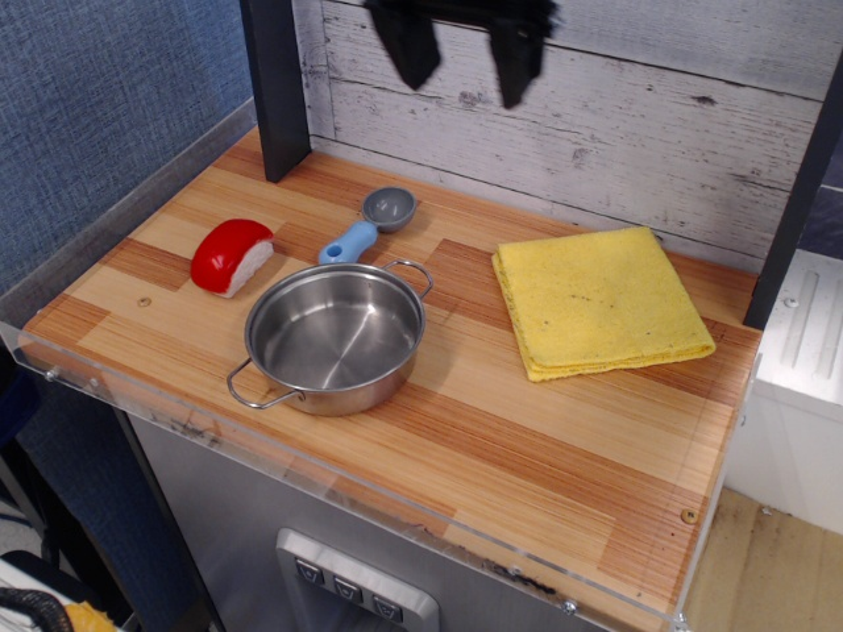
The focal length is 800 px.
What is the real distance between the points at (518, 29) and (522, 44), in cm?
0.8
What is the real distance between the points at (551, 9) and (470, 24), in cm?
3.9
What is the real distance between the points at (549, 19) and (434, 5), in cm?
5.6
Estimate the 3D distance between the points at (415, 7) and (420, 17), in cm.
0.6
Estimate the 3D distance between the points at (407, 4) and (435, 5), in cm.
1.6
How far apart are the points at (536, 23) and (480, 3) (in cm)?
3.0
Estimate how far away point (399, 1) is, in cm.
36.9
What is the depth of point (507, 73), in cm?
35.6
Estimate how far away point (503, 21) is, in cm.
33.3
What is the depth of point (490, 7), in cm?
34.5
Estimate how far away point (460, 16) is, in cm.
35.6
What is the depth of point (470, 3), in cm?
35.1
